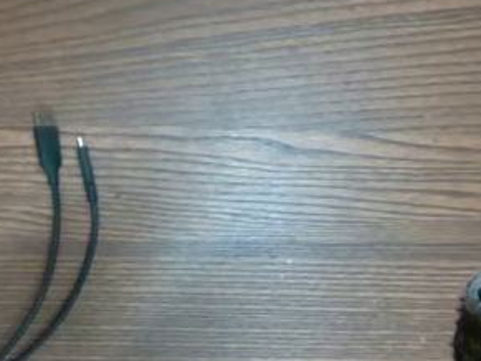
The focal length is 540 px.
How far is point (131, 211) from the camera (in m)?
0.342
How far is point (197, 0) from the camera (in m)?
0.376
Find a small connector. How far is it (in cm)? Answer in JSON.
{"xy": [45, 129], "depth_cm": 34.5}
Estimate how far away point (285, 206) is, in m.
0.351
